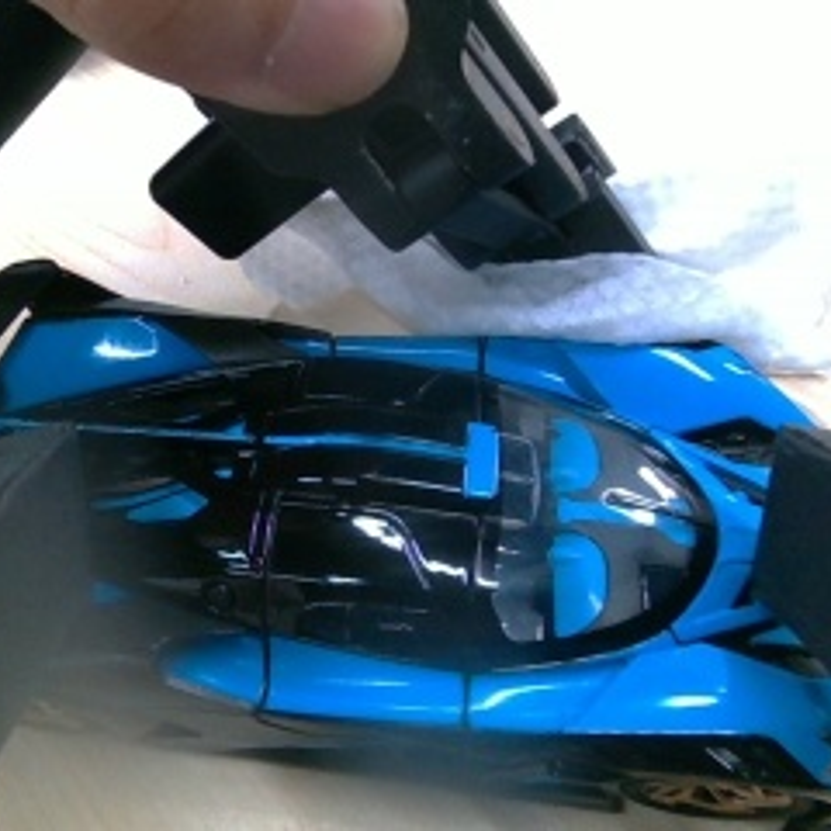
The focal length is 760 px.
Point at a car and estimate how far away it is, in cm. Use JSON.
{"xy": [427, 528], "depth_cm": 9.5}
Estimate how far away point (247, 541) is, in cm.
9.5
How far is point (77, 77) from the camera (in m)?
0.238
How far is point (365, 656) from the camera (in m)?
0.092
